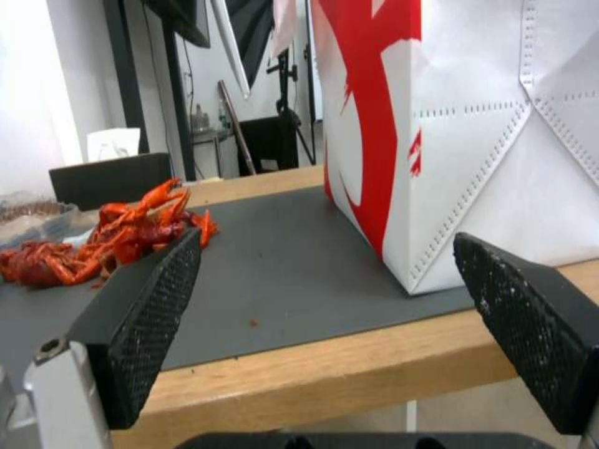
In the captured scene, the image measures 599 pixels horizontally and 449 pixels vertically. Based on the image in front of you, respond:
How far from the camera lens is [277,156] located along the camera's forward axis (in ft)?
8.207

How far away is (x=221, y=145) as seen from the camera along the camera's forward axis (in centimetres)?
200.2

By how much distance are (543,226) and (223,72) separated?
2.674m

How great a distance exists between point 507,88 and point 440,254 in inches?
3.70

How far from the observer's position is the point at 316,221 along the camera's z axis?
40.2cm

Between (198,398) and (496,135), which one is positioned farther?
(496,135)

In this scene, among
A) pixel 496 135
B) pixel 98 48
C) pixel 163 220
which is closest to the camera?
pixel 496 135

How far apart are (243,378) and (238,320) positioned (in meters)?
0.053

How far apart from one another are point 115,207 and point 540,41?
17.11 inches

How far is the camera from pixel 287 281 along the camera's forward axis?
26.9 cm

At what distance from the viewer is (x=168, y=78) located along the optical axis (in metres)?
1.291

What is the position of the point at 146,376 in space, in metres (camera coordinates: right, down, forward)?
(-0.042, 0.031, 0.082)

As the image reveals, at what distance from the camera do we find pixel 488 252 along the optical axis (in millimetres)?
101

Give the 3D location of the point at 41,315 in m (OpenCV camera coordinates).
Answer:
(-0.235, 0.062, 0.271)

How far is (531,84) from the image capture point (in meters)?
0.206

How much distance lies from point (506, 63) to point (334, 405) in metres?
0.199

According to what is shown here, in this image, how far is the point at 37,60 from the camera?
0.693 m

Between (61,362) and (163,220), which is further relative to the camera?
(163,220)

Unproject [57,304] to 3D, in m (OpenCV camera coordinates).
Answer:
(-0.233, 0.057, 0.287)

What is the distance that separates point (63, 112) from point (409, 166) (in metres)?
0.840

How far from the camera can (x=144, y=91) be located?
1040mm

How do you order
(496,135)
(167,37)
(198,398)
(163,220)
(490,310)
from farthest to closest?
1. (167,37)
2. (163,220)
3. (496,135)
4. (198,398)
5. (490,310)

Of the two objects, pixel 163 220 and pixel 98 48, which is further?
pixel 98 48
